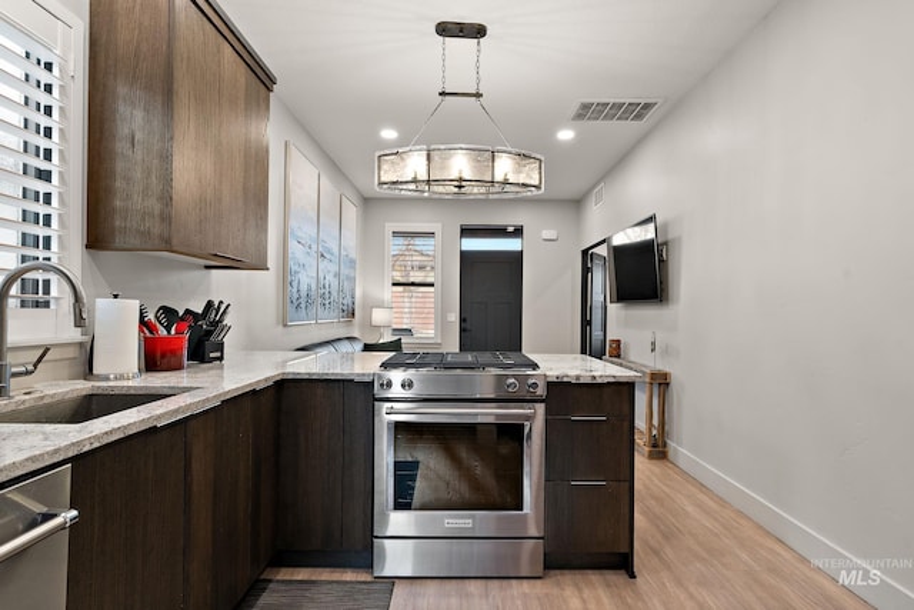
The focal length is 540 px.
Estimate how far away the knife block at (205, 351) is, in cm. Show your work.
Endpoints: (191, 353), (224, 353)
Real size ~ 15.9 cm
Apparent size = 224 - 191 = 33 px
Distance from the camera = focal length * real size / apparent size = 540 * 15.9 / 33 = 260.2 cm
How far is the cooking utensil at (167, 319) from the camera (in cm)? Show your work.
Endpoints: (155, 311), (176, 324)
Real size ~ 11.5 cm
Apparent size = sqrt((176 - 155)**2 + (324 - 311)**2) = 25 px
Distance from the camera = focal length * real size / apparent size = 540 * 11.5 / 25 = 248.4 cm
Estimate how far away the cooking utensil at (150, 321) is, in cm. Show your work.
Endpoints: (140, 304), (158, 333)
Real size ~ 14.3 cm
Apparent size = sqrt((158 - 140)**2 + (333 - 304)**2) = 34 px
Distance from the camera = focal length * real size / apparent size = 540 * 14.3 / 34 = 227.1 cm
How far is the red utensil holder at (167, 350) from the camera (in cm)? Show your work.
Endpoints: (143, 352), (187, 352)
Real size ~ 18.0 cm
Apparent size = 187 - 143 = 44 px
Distance from the camera = focal length * real size / apparent size = 540 * 18.0 / 44 = 220.9 cm
